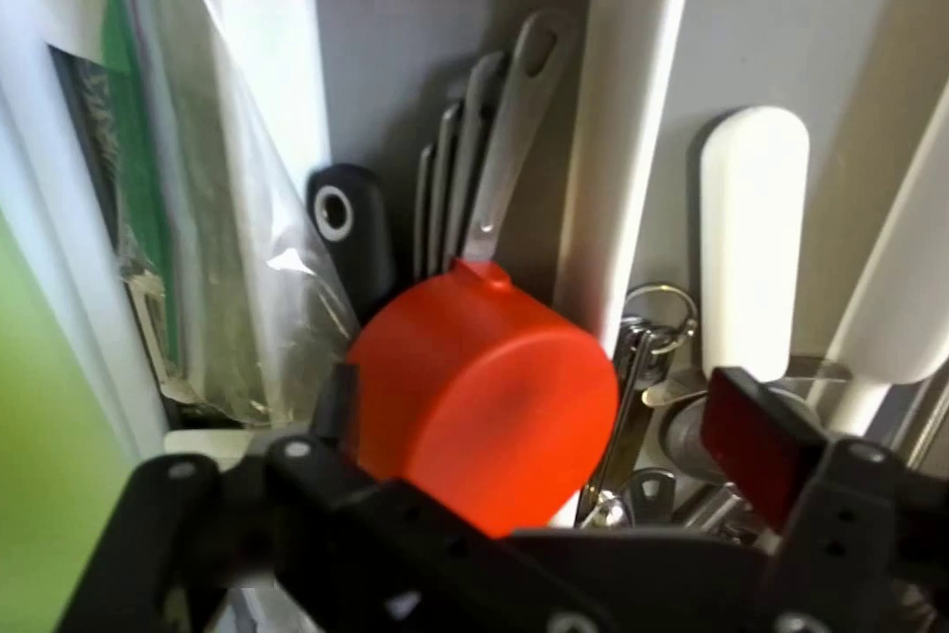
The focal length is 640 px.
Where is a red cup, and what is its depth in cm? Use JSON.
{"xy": [486, 379], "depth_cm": 18.4}
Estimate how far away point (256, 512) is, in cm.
11.2
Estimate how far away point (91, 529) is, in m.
0.288
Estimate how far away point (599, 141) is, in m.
0.199
